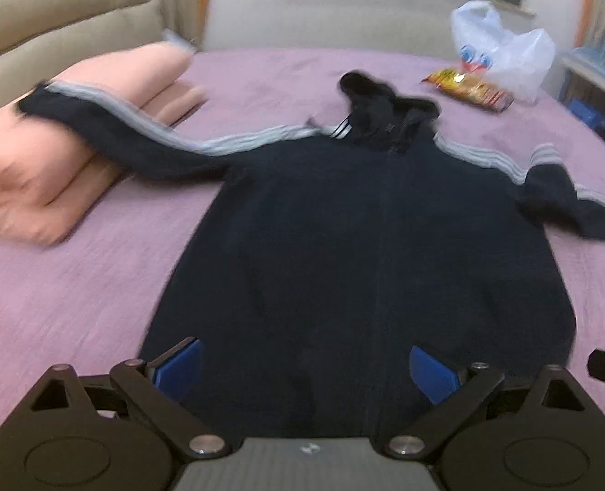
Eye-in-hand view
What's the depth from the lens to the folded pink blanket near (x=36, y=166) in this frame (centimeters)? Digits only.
42
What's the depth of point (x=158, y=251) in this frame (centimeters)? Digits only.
43
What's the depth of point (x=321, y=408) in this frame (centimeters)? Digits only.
26
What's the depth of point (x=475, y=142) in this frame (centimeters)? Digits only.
65
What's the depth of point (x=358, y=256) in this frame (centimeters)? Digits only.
39
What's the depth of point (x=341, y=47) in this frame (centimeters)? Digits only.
192
